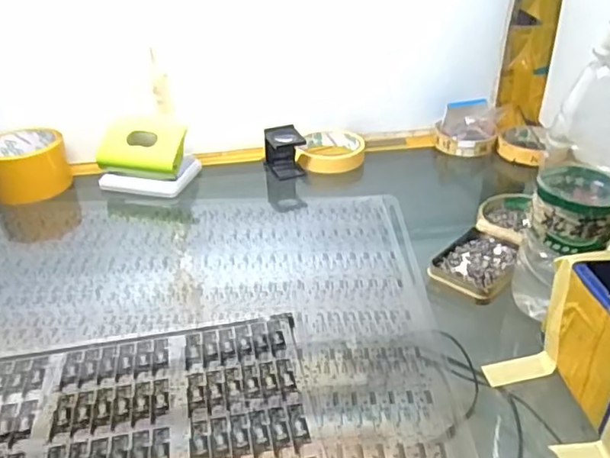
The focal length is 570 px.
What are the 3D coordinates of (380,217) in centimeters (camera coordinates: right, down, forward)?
(8.0, -1.2, 60.5)

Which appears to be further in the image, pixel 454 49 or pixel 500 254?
pixel 454 49

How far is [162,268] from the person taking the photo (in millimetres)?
531

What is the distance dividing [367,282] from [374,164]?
326 millimetres

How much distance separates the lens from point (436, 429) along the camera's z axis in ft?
1.22

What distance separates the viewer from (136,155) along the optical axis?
0.65m

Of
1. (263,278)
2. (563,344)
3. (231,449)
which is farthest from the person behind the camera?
(263,278)

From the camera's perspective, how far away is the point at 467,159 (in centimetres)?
73.8

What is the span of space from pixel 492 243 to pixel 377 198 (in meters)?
0.14

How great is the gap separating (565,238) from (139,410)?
0.32m

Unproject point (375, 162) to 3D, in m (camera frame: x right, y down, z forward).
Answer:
(0.099, -0.093, 0.801)

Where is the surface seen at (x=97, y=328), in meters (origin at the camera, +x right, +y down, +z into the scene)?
(-0.167, 0.080, 0.460)

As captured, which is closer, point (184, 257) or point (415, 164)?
point (184, 257)

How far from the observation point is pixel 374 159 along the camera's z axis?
799 mm

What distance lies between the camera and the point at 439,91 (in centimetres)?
77.5

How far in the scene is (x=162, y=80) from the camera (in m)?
0.70

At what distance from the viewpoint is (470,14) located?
0.73m

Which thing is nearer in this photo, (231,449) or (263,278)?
(231,449)

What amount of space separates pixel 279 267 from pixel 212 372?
0.14 m

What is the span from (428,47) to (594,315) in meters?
0.49

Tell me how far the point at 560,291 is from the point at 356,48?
0.49 meters

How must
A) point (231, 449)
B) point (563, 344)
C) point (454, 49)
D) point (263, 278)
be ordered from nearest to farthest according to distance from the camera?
point (231, 449) < point (563, 344) < point (263, 278) < point (454, 49)

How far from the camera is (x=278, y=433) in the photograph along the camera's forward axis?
36.9 centimetres
